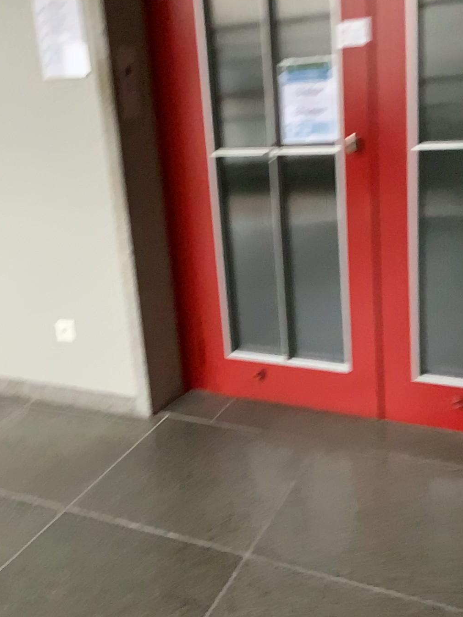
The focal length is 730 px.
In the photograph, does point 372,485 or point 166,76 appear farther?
point 166,76

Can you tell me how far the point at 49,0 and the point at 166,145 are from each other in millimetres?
706

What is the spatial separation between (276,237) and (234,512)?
1.06 meters

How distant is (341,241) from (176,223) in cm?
73

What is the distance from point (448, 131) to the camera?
15.3 ft

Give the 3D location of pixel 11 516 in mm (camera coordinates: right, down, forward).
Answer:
(-743, 698, 2492)

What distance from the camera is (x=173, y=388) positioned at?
10.7 feet

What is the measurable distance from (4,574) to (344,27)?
81.8 inches

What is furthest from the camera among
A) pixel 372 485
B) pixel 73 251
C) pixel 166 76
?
pixel 73 251

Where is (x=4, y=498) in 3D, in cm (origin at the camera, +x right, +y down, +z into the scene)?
(-80, 67, 260)

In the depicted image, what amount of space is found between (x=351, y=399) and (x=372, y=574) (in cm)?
93

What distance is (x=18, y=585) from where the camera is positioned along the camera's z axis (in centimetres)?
216

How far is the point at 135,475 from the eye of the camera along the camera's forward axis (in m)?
2.69

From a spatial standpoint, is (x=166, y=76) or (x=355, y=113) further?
(x=166, y=76)

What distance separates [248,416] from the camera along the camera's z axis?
3072 millimetres

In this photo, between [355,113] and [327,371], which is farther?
[327,371]

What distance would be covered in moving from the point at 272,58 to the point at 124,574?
1.83m

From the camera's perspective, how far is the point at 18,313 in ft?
10.7

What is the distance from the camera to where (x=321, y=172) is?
8.87ft

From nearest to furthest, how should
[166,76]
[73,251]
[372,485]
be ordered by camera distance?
[372,485] → [166,76] → [73,251]

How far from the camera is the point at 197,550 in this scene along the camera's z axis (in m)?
2.26

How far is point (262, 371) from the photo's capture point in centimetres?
310

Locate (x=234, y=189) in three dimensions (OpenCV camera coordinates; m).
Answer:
(0.01, -0.48, 2.92)
